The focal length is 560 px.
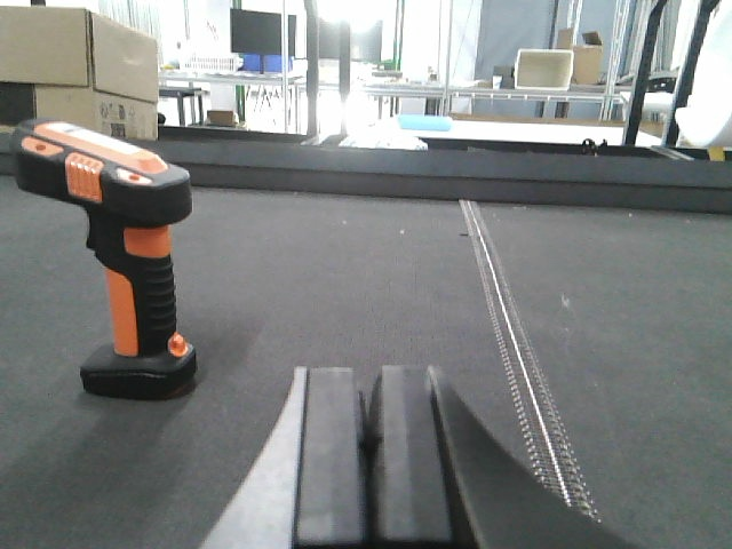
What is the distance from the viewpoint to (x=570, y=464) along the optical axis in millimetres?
352

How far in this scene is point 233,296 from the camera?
575 millimetres

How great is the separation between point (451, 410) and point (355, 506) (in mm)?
28

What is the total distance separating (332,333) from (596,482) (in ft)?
0.806

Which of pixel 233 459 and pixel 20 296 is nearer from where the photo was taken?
pixel 233 459

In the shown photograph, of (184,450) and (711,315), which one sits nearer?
(184,450)

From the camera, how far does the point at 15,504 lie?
306 millimetres

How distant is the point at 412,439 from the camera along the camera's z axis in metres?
0.092

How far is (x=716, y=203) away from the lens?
0.942 m

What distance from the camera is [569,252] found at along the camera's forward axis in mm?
738

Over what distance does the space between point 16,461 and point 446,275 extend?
442 millimetres

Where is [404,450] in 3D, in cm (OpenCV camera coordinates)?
(0.6, 3.0, 9.0)

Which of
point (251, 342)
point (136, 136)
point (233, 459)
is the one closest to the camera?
point (233, 459)

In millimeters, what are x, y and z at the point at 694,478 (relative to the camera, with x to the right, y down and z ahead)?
(195, 132, 343)

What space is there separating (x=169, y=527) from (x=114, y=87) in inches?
38.87

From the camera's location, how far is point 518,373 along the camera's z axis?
45.2 cm

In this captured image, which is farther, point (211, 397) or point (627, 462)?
point (211, 397)

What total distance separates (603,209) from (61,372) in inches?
32.19

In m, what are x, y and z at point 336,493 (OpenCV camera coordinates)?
(-0.004, 0.033, 0.081)

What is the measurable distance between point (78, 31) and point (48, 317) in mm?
674

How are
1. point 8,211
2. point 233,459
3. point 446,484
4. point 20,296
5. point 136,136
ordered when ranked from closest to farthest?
point 446,484, point 233,459, point 20,296, point 8,211, point 136,136

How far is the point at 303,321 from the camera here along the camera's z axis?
52.8 cm

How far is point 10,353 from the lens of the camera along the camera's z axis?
455mm
